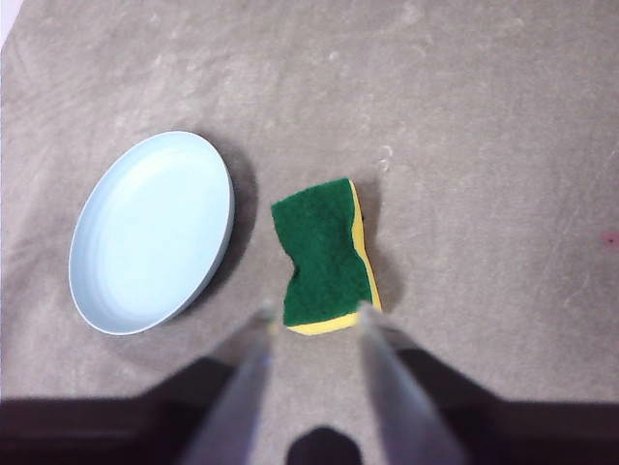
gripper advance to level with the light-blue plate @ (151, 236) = 28.5 cm
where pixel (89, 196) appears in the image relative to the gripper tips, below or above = above
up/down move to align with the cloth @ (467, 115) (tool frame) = 3.5 cm up
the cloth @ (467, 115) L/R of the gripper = right
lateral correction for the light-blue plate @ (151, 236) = left
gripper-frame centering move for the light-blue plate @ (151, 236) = 16.3 cm left and 8.9 cm down
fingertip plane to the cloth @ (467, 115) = 21.8 cm
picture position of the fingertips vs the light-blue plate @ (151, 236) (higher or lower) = lower
